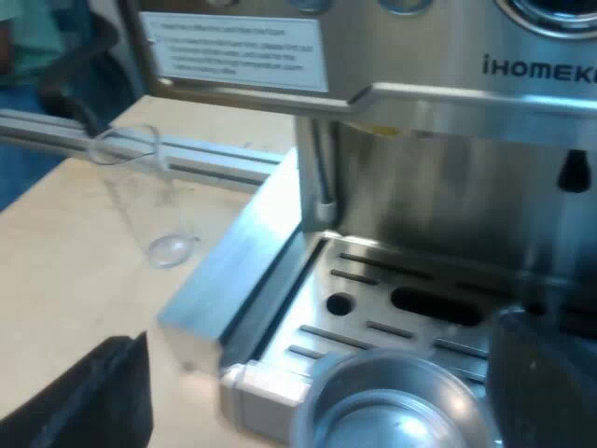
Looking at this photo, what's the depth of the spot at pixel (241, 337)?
356 millimeters
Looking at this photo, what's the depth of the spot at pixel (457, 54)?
164 millimeters
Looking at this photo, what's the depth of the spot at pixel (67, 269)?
506 millimeters
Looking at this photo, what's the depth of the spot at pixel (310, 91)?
195 millimeters
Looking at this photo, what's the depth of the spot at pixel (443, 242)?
366 millimeters
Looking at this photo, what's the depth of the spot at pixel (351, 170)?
360 millimeters
